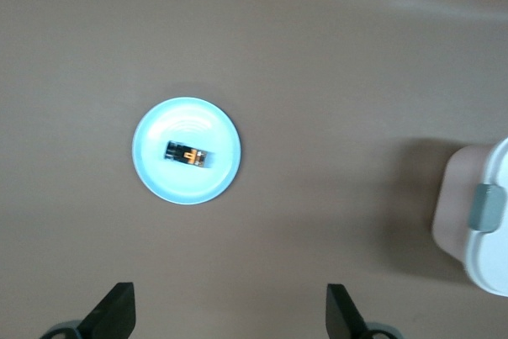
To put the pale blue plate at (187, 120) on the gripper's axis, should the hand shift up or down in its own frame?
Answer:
up
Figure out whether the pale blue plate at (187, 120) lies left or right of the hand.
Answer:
left
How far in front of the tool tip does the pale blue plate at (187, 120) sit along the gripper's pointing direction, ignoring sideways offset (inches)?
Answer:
16.5
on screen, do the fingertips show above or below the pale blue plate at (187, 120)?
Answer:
below
